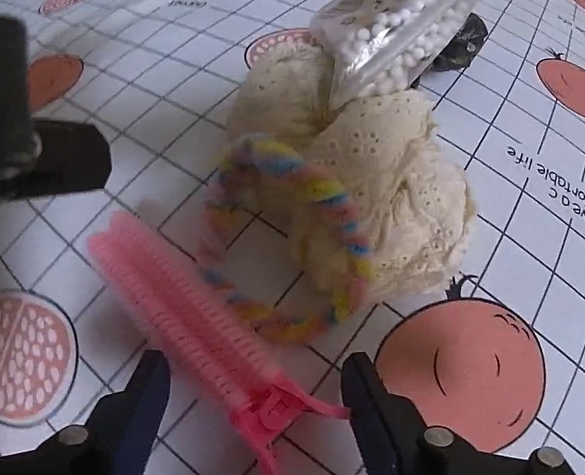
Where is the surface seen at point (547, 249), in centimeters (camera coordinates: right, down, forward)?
(11.3, 0.4, 15.0)

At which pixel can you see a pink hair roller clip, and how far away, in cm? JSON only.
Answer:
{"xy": [180, 317], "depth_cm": 11.6}

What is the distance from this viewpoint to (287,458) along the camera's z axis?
11.5 centimetres

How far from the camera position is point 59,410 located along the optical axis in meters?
0.12

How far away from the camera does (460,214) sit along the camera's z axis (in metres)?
0.13

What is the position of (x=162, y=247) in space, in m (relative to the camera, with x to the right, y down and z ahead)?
(-0.044, 0.003, 0.128)

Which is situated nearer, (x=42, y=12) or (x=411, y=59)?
(x=411, y=59)

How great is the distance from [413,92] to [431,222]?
0.05m

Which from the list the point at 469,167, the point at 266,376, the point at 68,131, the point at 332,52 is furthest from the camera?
the point at 469,167

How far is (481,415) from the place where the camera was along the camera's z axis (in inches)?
4.71

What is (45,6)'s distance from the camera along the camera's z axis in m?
0.28

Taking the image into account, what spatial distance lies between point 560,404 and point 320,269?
0.361ft

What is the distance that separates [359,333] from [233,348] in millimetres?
48

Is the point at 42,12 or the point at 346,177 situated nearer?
the point at 346,177

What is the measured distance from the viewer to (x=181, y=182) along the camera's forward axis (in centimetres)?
16.7

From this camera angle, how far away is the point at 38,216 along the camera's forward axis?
16.1 cm

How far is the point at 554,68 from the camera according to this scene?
0.21 m

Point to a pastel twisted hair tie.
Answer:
(290,246)

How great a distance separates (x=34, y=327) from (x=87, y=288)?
3.0 centimetres
